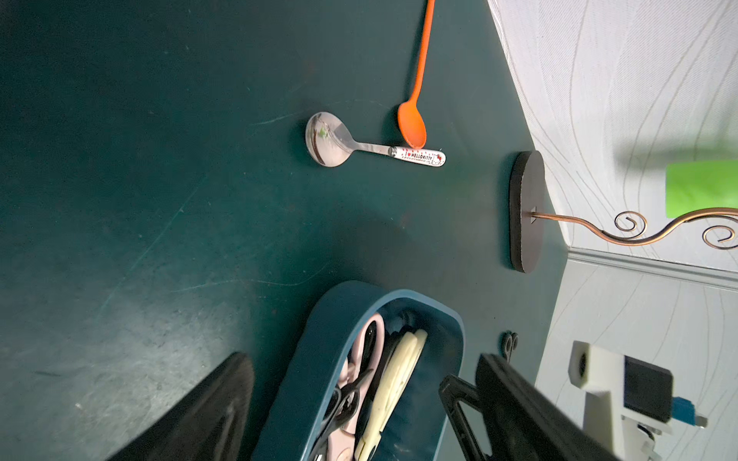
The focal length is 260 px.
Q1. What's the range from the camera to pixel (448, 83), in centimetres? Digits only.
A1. 29.7

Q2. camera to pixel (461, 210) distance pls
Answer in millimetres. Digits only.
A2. 345

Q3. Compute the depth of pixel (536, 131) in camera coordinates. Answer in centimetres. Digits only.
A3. 49.1

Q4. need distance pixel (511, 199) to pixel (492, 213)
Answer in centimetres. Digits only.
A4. 6.0

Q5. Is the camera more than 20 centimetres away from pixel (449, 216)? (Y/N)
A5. Y

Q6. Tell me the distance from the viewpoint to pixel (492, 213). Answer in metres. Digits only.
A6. 0.409

